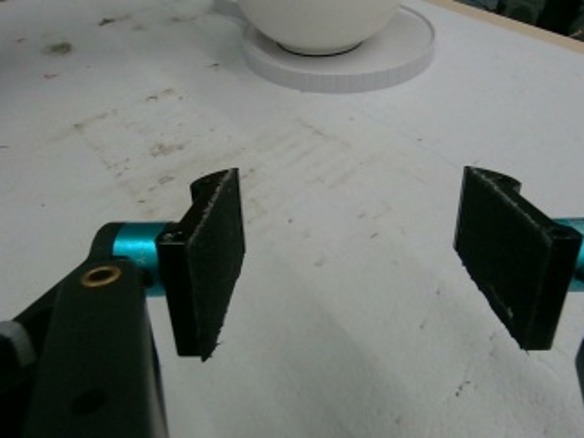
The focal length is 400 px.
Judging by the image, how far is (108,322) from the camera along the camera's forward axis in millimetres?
63

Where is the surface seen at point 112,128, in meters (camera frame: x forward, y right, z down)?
(0.283, -0.124, -0.063)

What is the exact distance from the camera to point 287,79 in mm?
302

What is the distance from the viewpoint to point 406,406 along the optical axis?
14.2 centimetres

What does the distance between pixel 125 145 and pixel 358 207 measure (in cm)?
16.1

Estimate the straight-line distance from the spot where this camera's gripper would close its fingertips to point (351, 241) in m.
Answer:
0.087

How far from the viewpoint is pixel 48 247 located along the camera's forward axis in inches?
8.28

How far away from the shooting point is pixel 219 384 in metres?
0.154

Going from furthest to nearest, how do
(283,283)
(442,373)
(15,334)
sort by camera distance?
1. (283,283)
2. (442,373)
3. (15,334)

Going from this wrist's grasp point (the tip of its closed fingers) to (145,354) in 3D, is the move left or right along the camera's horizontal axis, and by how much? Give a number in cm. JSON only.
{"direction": "left", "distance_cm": 3.7}

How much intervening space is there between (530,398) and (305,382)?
83 millimetres

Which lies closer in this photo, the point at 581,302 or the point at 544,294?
the point at 544,294

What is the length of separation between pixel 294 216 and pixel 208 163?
0.071m

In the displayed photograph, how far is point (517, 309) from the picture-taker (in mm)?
79

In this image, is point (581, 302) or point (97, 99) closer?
point (581, 302)

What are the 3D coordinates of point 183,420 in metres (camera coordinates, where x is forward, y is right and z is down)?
(0.146, -0.039, 0.073)

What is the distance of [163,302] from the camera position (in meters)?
0.182

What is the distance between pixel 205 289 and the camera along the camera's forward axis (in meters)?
0.086

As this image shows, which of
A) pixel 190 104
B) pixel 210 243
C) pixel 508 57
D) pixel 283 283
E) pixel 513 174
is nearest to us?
pixel 210 243

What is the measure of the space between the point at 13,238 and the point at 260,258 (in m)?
0.132

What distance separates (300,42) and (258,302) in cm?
20.7

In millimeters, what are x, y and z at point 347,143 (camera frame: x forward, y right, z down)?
(253, 36, -49)

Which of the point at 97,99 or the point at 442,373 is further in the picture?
the point at 97,99

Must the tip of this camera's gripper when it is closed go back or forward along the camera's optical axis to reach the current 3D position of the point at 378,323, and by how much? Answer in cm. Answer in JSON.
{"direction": "forward", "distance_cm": 5.4}

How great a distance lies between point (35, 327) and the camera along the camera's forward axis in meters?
0.071

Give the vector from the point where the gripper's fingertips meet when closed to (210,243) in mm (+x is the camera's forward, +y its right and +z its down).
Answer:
(-22, -34, -1)

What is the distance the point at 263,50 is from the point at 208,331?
28.8 centimetres
